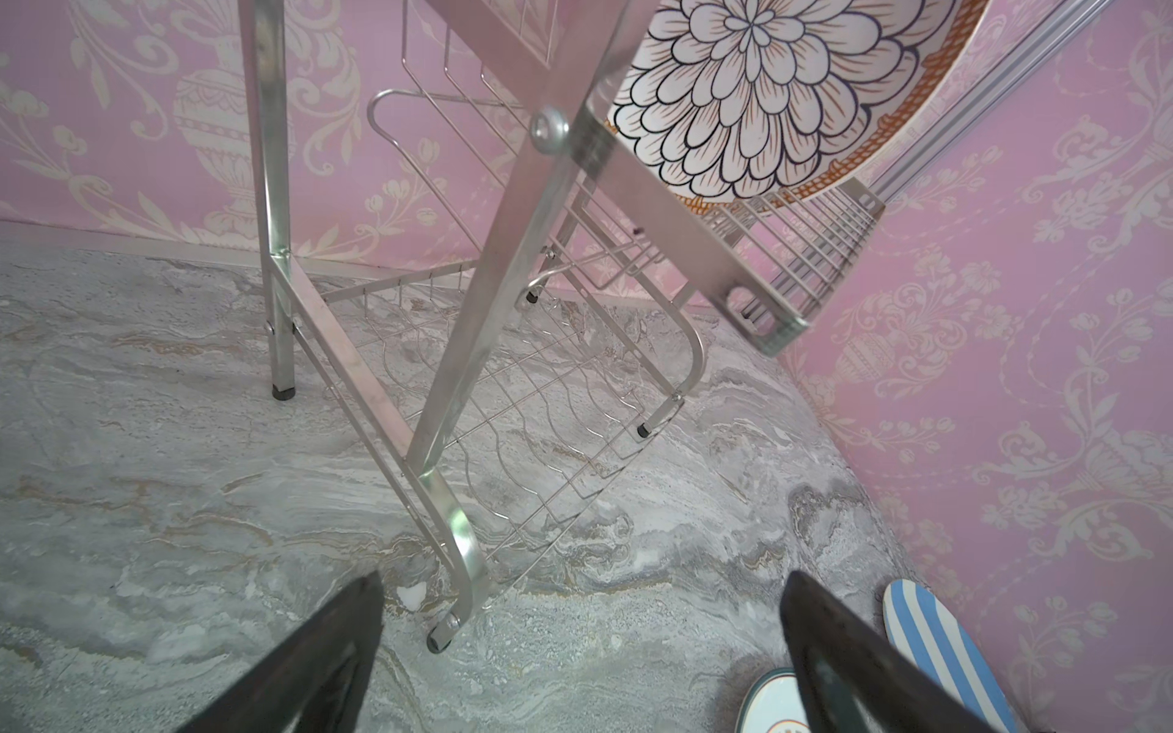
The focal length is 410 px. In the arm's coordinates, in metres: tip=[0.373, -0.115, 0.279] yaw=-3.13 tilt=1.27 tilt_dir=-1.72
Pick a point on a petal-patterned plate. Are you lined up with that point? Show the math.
Petal-patterned plate: pixel (767, 93)
Going straight down, the gripper lands at: (385, 720)
Gap right in the picture ~ 0.083 m
Gap up in the picture ~ 0.238 m
Picture right, in the arm's axes = (cos(yaw), sin(yaw)) = (cos(-3.13), sin(-3.13)) = (-1.000, -0.012)
Picture up, in the arm's axes = (-sin(yaw), cos(yaw)) = (0.012, -1.000)
Move = gap right * picture right + gap up * picture up = 0.083 * (-1.000, -0.012) + 0.238 * (0.012, -1.000) = (-0.080, -0.239) m
New position = tip + move = (0.373, -0.115) + (-0.080, -0.239) = (0.293, -0.354) m
Length of the move = sqrt((-0.080)**2 + (-0.239)**2) = 0.252 m
Lined up (within 0.02 m)? 0.252 >= 0.02, so no
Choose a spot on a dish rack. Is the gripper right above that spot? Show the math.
Dish rack: pixel (527, 388)
Going straight down, the gripper lands at: (385, 720)
Gap right in the picture ~ 0.071 m
Gap up in the picture ~ 0.283 m
Picture right, in the arm's axes = (cos(yaw), sin(yaw)) = (cos(-3.13), sin(-3.13)) = (-1.000, -0.012)
Picture up, in the arm's axes = (-sin(yaw), cos(yaw)) = (0.012, -1.000)
Move = gap right * picture right + gap up * picture up = 0.071 * (-1.000, -0.012) + 0.283 * (0.012, -1.000) = (-0.068, -0.284) m
New position = tip + move = (0.373, -0.115) + (-0.068, -0.284) = (0.305, -0.399) m
Length of the move = sqrt((-0.068)**2 + (-0.284)**2) = 0.292 m
Lined up (within 0.02 m)? 0.292 >= 0.02, so no
